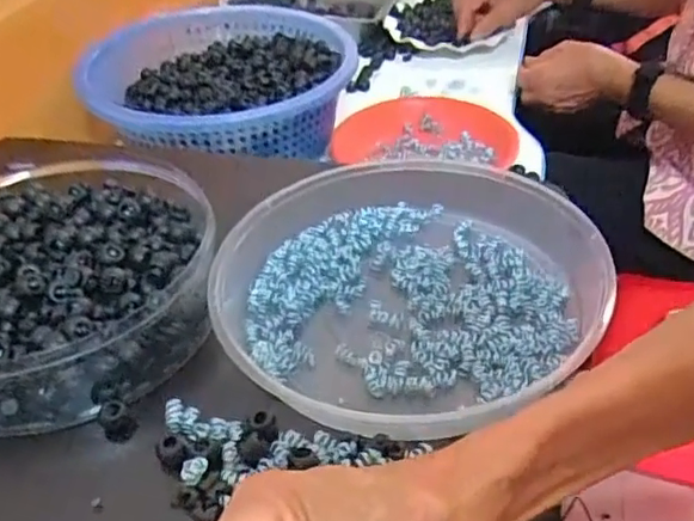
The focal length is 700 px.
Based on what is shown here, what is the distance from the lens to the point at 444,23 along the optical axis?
1031 mm

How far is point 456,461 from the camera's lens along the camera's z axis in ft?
0.802

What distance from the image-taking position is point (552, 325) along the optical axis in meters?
0.403

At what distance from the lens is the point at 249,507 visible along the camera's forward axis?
23.2 cm

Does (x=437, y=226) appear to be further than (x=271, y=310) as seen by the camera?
Yes

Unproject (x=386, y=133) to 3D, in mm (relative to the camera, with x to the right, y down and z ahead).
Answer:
(48, -145, 817)

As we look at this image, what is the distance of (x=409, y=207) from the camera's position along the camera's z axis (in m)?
0.508

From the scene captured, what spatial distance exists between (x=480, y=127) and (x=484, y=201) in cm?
32.2

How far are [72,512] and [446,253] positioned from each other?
270mm

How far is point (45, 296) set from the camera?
0.416 m

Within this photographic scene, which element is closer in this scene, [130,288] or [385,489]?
[385,489]

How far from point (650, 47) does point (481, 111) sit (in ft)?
2.604

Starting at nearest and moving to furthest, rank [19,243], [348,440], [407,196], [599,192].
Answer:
1. [348,440]
2. [19,243]
3. [407,196]
4. [599,192]

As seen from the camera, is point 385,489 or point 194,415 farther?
point 194,415

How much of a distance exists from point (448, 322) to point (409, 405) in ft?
0.211

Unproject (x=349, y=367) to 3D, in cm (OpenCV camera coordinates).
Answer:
(0.2, 6.2, 40.1)

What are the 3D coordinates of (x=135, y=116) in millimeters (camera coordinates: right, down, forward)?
(-190, -130, 673)

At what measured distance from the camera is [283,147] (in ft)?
2.323

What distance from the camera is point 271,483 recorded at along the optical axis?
23.9 cm

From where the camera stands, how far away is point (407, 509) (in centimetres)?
22.4

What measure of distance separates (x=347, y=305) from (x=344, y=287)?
0.049 ft

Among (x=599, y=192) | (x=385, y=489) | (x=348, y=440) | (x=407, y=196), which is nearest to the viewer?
(x=385, y=489)

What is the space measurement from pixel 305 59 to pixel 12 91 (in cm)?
44.7
